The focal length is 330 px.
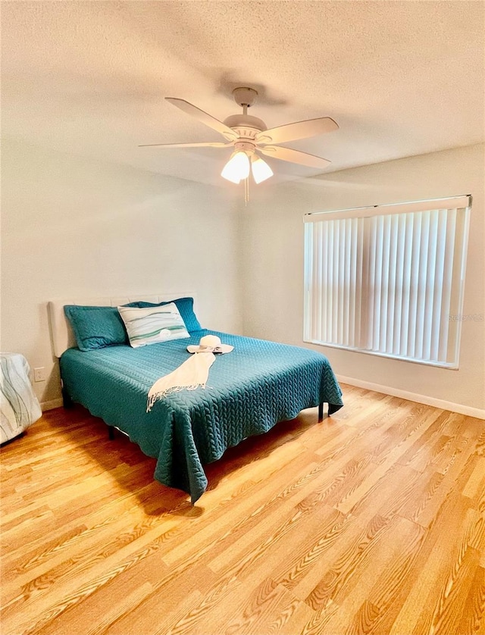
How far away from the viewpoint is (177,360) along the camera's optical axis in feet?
8.50

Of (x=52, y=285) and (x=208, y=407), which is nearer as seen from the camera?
(x=208, y=407)

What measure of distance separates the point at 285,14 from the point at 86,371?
2.50 meters

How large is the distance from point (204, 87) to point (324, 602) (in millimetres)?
2536

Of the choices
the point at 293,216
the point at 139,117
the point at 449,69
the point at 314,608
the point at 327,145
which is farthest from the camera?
the point at 293,216

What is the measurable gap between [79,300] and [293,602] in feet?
9.21

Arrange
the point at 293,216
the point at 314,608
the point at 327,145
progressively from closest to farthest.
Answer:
the point at 314,608 → the point at 327,145 → the point at 293,216

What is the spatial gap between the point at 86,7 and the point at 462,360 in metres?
3.39

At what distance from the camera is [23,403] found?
252 cm

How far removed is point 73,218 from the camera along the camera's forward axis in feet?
9.98

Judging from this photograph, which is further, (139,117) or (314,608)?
(139,117)

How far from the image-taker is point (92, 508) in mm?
1806

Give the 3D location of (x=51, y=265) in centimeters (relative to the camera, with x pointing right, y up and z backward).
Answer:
(-170, 46, -295)

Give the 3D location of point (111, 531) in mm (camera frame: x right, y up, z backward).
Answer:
(-656, -1068, -1650)

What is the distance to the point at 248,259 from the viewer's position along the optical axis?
4.48 m

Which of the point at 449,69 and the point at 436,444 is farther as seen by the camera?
the point at 436,444

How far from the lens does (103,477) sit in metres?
2.07

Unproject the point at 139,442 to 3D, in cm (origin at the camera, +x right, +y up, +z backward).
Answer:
(-65, -78, -207)

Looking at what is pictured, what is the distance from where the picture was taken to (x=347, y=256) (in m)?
3.54

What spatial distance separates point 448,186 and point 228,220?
2476 mm

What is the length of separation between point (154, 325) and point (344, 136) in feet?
7.47

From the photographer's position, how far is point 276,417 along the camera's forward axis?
238 centimetres

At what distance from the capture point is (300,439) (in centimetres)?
253
